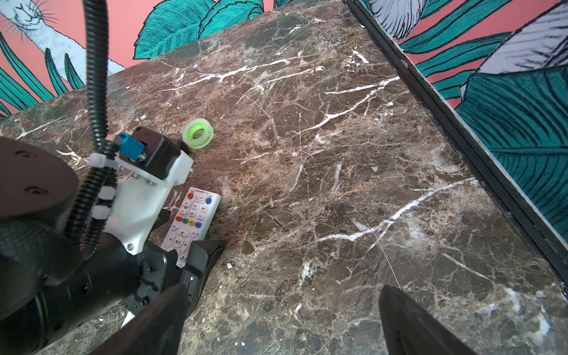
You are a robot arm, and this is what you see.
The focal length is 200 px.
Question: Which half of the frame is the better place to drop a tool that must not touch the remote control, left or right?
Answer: right

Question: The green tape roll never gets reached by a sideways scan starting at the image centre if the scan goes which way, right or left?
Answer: right

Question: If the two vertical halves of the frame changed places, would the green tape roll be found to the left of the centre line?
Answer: no

